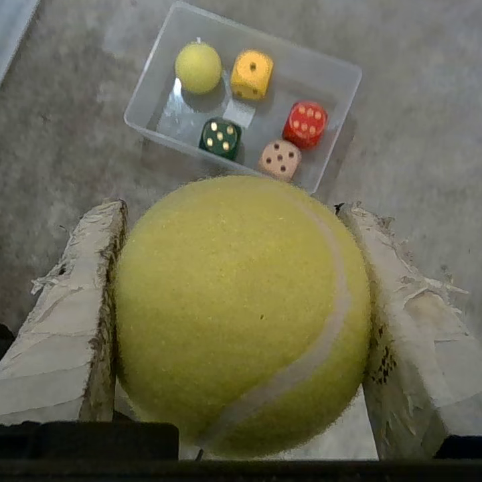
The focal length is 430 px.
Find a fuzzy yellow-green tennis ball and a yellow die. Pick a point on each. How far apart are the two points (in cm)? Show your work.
Fuzzy yellow-green tennis ball: pixel (198, 61), depth ≈ 57.1 cm
Yellow die: pixel (255, 64), depth ≈ 57.3 cm
Gap across the image ≈ 7.6 cm
Depth gap = 57.3 - 57.1 = 0.2 cm
Distance = √(gap across the image² + depth gap²) = √(7.6² + 0.2²) = 7.6 cm
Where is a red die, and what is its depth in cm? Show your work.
Pixel: (305, 126)
Edges: (295, 144), (316, 103)
Size in the image = √((316 - 295)² + (144 - 103)²) = 46 px
Real size ≈ 6.0 cm
Depth = focal length × real size / size in the image = 430 × 6.0 / 46 = 56.1 cm
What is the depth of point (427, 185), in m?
0.598
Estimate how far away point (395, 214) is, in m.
0.593
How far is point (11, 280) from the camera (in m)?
0.631
